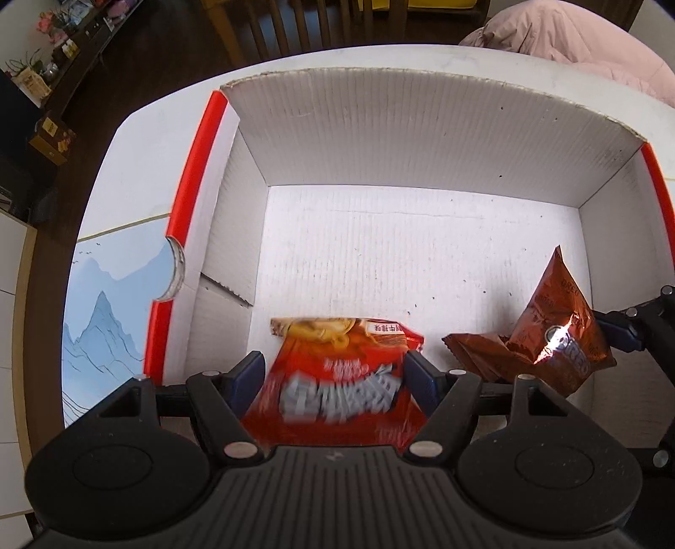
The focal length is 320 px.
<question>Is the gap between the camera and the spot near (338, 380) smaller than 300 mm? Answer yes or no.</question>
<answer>yes</answer>
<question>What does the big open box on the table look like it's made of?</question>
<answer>Corrugated cardboard</answer>
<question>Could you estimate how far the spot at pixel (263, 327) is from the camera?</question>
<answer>approximately 215 mm</answer>
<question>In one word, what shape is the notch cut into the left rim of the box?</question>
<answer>Semicircular</answer>
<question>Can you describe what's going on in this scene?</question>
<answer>An open white box with red edges sits on a pale table decorated with a blue mountain painting. Inside it are two shiny packets, with black gripper parts reaching in from the bottom and right of the view. Behind the table there are a wooden chair, some pink fabric and a dark floor.</answer>
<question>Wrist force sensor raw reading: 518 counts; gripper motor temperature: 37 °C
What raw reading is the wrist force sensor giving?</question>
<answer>518 counts</answer>
